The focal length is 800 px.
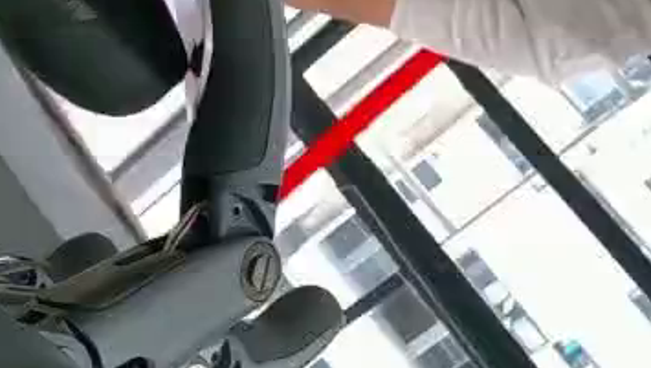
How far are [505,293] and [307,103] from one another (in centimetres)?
120.8

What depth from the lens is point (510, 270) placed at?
11.831 ft

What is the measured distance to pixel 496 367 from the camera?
3427mm

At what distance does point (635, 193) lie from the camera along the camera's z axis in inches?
135.42

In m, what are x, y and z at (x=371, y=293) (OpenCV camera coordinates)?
(0.192, 0.495, 3.771)

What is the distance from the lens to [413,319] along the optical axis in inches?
147.98

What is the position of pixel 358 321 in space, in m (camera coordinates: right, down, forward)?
(0.136, 0.631, 3.837)

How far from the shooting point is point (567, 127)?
11.561ft

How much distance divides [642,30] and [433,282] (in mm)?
2708

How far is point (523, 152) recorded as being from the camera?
3.462 meters

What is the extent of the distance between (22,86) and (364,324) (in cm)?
259.6

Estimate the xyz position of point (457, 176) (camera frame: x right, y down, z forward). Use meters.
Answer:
(0.575, -0.041, 3.708)

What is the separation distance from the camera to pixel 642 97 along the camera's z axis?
3437 millimetres

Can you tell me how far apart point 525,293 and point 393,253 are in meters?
0.572

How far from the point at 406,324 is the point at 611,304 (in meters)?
0.854

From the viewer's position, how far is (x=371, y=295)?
377.2 centimetres

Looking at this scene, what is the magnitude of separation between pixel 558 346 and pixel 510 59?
9.303 feet

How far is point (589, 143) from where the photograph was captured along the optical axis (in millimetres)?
3495
